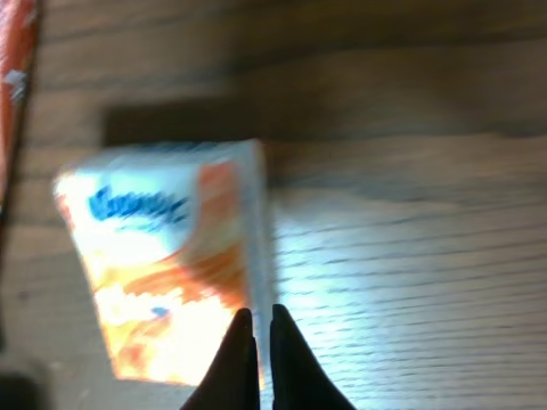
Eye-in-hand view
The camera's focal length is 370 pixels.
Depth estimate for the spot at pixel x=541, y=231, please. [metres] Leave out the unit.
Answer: 0.118
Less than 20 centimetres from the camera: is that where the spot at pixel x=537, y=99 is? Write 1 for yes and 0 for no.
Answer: 1
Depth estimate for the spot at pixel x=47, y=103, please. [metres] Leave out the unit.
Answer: 0.115
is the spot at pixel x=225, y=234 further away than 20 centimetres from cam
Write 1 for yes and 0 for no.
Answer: 0
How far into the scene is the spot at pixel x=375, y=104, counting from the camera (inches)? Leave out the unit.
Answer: 4.3
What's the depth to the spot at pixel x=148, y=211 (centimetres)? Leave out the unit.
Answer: 9.2
